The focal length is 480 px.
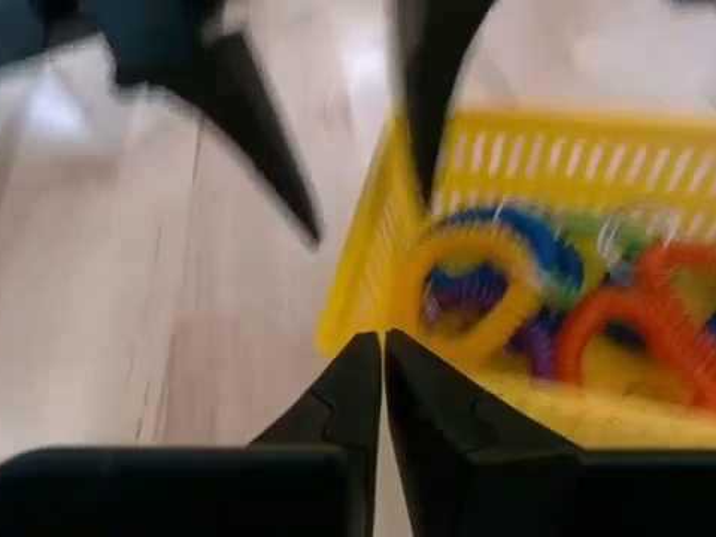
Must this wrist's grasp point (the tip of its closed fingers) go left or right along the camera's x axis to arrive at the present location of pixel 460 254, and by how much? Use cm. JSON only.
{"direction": "right", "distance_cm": 3.1}

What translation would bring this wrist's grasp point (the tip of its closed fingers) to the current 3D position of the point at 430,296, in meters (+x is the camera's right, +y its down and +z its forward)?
(0.021, -0.010, 0.070)

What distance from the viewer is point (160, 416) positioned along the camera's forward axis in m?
0.18

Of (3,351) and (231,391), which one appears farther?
(3,351)

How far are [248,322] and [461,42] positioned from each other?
0.13 meters

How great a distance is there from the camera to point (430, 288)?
180 millimetres

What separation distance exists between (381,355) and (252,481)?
0.209 ft

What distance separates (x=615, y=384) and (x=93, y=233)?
0.798 ft

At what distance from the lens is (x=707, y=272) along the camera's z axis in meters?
0.17

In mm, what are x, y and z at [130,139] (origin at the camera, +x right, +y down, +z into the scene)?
(-140, -79, 291)

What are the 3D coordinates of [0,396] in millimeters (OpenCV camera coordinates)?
(-147, 52, 191)

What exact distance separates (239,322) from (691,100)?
257 millimetres

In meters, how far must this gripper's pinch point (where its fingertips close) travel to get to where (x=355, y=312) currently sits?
0.04

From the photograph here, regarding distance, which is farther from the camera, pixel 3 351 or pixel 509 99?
pixel 509 99

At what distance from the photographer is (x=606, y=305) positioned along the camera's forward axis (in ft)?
0.52

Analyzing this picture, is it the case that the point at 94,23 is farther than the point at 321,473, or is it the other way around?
the point at 94,23

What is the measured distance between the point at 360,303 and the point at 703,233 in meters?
0.14

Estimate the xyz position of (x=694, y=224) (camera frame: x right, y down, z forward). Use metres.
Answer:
(0.132, -0.017, 0.193)

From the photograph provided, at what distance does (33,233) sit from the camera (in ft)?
0.82

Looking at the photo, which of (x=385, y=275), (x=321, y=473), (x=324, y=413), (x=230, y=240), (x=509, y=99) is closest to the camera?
(x=321, y=473)

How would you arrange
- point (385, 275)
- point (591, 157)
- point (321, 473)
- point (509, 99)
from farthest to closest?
1. point (509, 99)
2. point (591, 157)
3. point (385, 275)
4. point (321, 473)

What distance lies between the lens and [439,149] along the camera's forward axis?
146 mm

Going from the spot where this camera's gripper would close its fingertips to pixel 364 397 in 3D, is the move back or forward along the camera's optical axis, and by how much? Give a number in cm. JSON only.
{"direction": "back", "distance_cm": 3.6}

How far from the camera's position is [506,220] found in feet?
0.61

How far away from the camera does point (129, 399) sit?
0.18 meters

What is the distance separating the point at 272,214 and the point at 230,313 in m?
0.06

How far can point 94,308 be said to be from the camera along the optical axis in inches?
8.40
